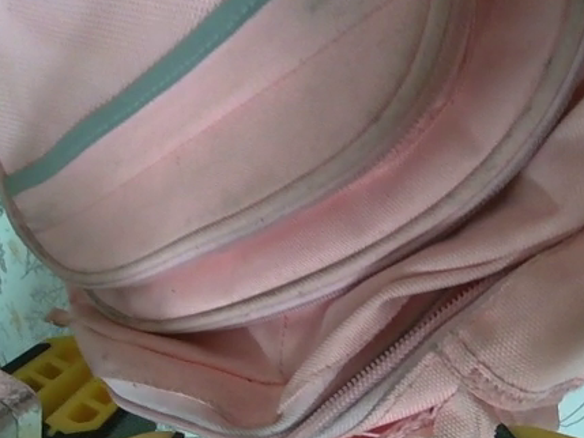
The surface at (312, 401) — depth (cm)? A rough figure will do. 14 cm
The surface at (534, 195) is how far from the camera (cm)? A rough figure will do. 12 cm
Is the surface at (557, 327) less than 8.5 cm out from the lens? no
